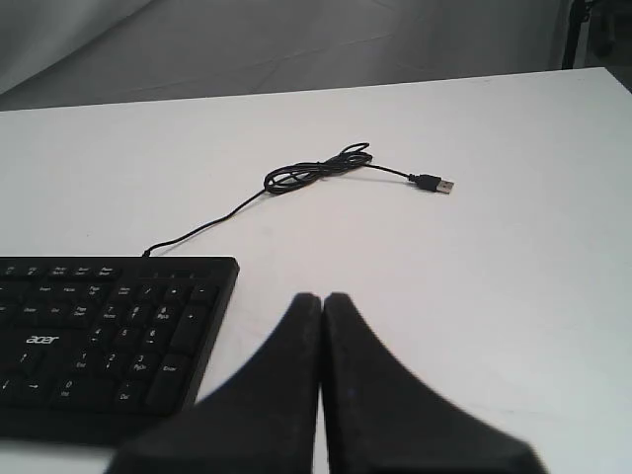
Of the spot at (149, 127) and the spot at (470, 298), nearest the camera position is the spot at (470, 298).
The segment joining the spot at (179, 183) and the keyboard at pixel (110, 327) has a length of 213 mm.
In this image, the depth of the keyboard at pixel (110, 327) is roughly 325 mm.
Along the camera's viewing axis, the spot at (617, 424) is 259 mm out.
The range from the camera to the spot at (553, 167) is 457 mm.
